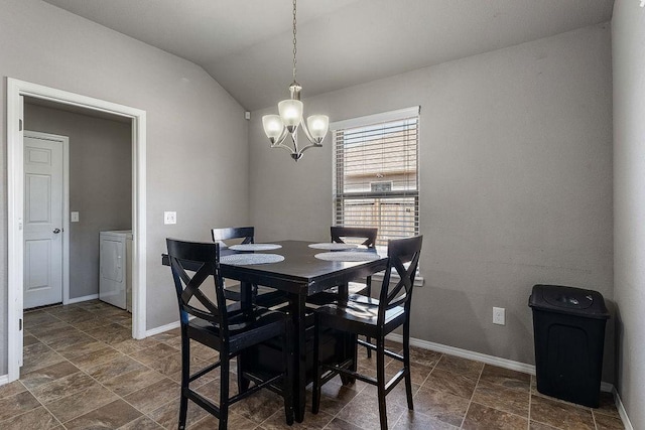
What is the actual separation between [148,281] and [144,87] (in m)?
1.81

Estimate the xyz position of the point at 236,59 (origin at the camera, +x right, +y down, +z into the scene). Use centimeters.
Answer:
(-86, -155, 333)

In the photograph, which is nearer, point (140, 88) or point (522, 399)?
point (522, 399)

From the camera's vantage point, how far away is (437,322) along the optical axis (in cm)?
278

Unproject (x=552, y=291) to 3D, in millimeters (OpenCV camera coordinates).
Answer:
(1511, 503, 2186)

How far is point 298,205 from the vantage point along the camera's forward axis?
3652 millimetres

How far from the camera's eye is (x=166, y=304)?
328 cm

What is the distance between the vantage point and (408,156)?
2.97 metres

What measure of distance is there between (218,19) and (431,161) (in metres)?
2.10

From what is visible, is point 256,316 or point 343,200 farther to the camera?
point 343,200

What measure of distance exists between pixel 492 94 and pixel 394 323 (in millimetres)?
1883

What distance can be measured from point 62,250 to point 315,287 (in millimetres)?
4129

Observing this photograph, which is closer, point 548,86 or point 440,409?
point 440,409

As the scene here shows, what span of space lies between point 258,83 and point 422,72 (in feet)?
5.59

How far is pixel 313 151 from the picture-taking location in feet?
11.5

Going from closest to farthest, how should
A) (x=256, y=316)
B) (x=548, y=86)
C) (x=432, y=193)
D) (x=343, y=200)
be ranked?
(x=256, y=316)
(x=548, y=86)
(x=432, y=193)
(x=343, y=200)

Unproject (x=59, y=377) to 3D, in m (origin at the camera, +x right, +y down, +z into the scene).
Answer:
(-1.84, 1.14, 2.34)

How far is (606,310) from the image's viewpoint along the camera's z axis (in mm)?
1943

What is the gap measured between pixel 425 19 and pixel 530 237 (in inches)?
69.0

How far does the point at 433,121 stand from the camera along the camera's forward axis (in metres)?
2.79

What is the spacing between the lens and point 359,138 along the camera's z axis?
3246mm

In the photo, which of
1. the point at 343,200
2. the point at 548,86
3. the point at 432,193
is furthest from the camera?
the point at 343,200

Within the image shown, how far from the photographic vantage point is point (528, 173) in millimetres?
2389
